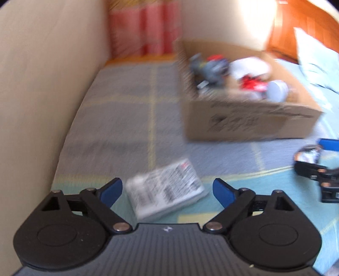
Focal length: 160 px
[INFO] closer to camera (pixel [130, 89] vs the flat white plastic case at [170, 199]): The flat white plastic case at [170, 199].
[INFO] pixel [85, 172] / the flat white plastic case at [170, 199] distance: 11.3 cm.
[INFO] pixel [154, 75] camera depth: 32.0 cm.
